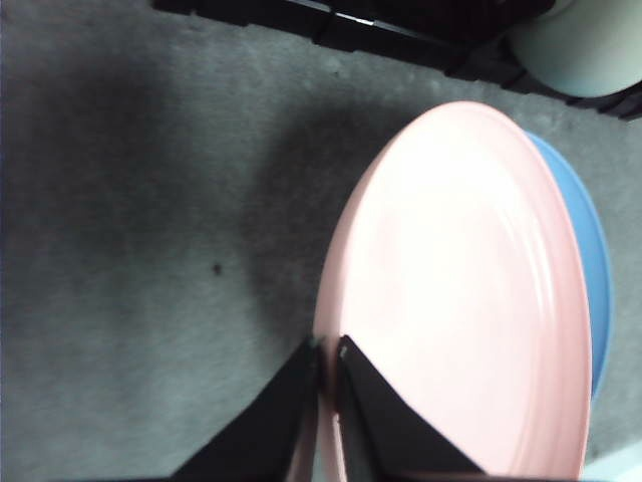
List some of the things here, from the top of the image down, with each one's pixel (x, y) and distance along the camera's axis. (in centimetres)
black dish rack: [463, 39], 26.9 cm
blue plate: [591, 239], 32.1 cm

